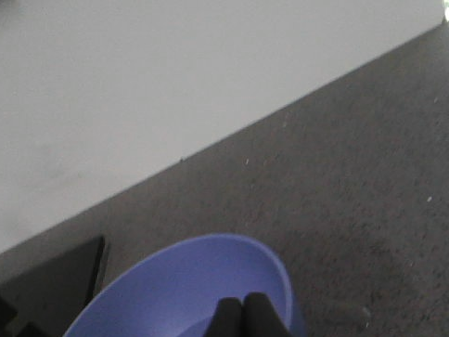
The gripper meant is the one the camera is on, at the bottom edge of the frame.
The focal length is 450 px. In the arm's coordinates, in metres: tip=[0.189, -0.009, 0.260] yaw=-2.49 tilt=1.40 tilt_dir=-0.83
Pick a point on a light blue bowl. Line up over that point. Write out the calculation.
Light blue bowl: pixel (157, 326)
Where the gripper would land: below the picture
Gap right in the picture ≈ -0.117 m
Gap up in the picture ≈ 0.135 m
Picture right, in the arm's axes = (cos(yaw), sin(yaw)) = (cos(-2.49), sin(-2.49)) = (-0.795, -0.606)
Picture up, in the arm's axes = (-sin(yaw), cos(yaw)) = (0.606, -0.795)
Move = gap right * picture right + gap up * picture up = -0.117 * (-0.795, -0.606) + 0.135 * (0.606, -0.795) = (0.175, -0.036) m
Goal = tip + move = (0.189, -0.009) + (0.175, -0.036) = (0.364, -0.045) m
Distance to move = sqrt(0.175^2 + (-0.036)^2) = 0.179 m
Lined up before the move (within 0.02 m)? 0.179 >= 0.02, so no
